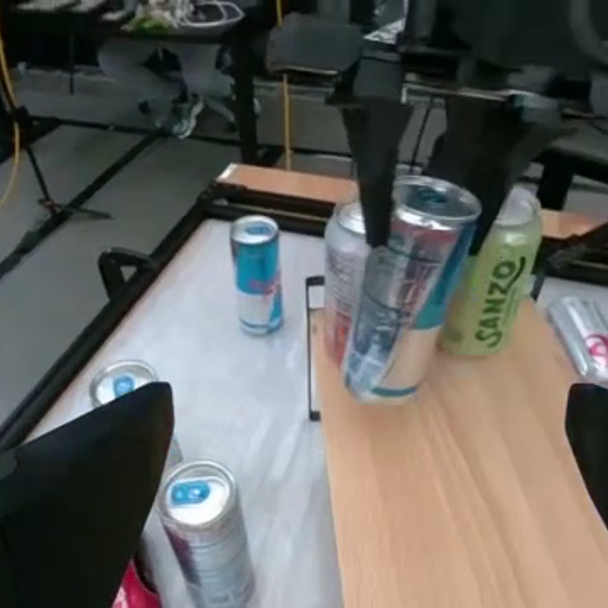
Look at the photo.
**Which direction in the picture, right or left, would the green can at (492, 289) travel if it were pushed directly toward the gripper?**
Left.

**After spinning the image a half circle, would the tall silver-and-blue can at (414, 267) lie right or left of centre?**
Left.

